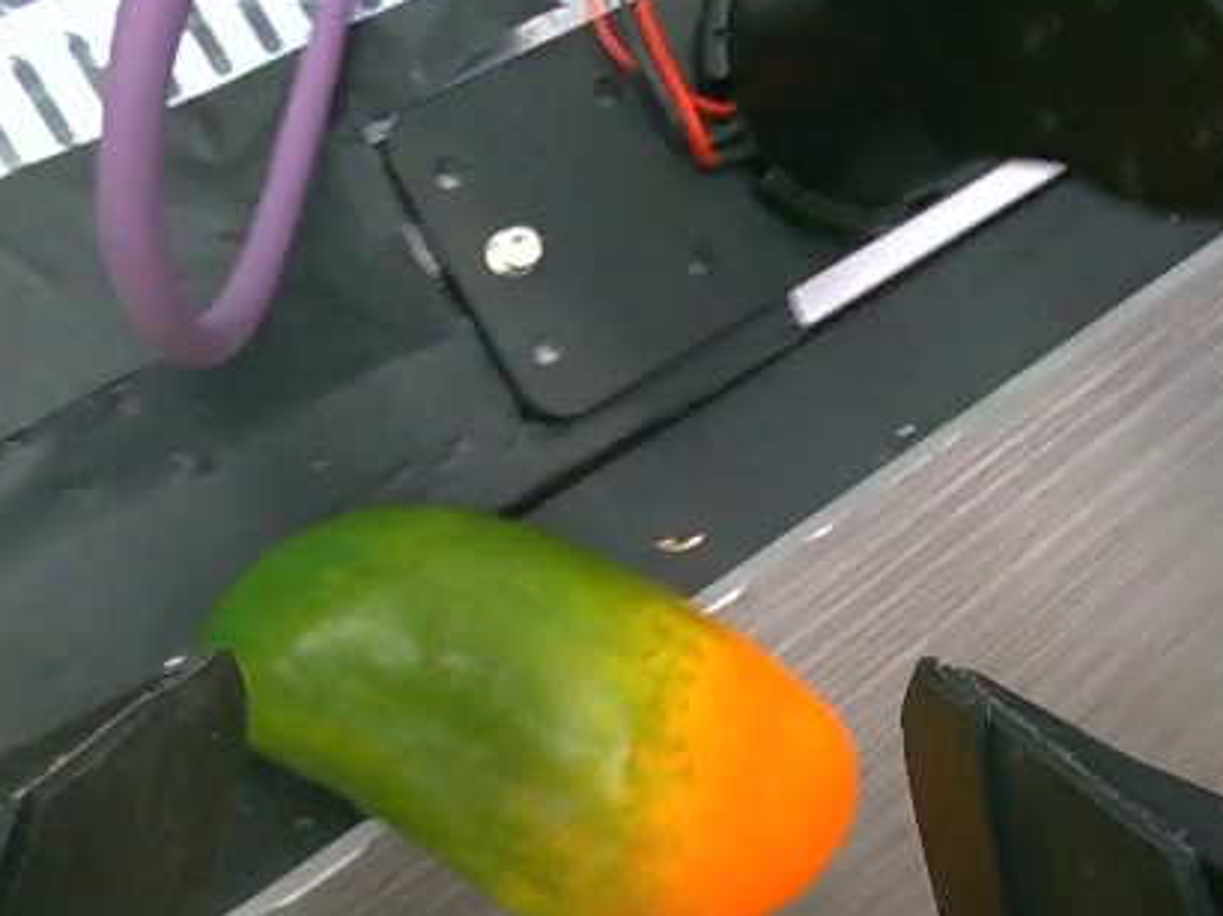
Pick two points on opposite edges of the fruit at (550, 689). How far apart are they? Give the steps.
True size: about 5.8 cm
Edge pixels: (447, 859), (623, 571)
Size in the image = sqrt((623 - 447)^2 + (859 - 571)^2) = 338 px
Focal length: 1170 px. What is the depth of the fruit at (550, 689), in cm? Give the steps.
Distance from the camera = focal length * true size / size in the image = 1170 * 5.8 / 338 = 20.1 cm
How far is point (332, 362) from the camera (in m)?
0.233
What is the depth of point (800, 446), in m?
0.281
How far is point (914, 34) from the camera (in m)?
0.184
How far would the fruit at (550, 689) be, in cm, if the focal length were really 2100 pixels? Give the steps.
Distance from the camera = focal length * true size / size in the image = 2100 * 5.8 / 338 = 36.0 cm
